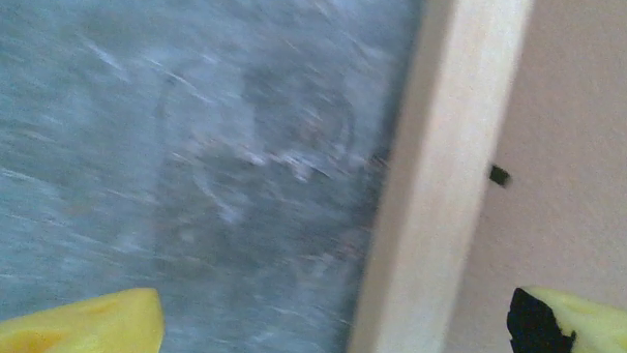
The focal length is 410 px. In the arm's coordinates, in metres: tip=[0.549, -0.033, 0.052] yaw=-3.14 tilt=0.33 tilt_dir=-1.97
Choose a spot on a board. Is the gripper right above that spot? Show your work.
Board: pixel (590, 115)
Spot straight below the gripper: (317, 252)
Offset right in the image ≈ 0.087 m
Offset up in the image ≈ 0.041 m
Image right, in the arm's axes = (cos(yaw), sin(yaw)) = (cos(-3.14), sin(-3.14)) = (-1.000, -0.002)
Image up, in the arm's axes = (-sin(yaw), cos(yaw)) = (0.002, -1.000)
Move = offset right * image right + offset up * image up = 0.087 * (-1.000, -0.002) + 0.041 * (0.002, -1.000) = (-0.087, -0.041) m
Target = tip + move = (0.549, -0.033) + (-0.087, -0.041) = (0.462, -0.074) m
Distance to move = sqrt((-0.087)^2 + (-0.041)^2) = 0.096 m
Lined up (within 0.02 m)? 0.096 >= 0.02, so no
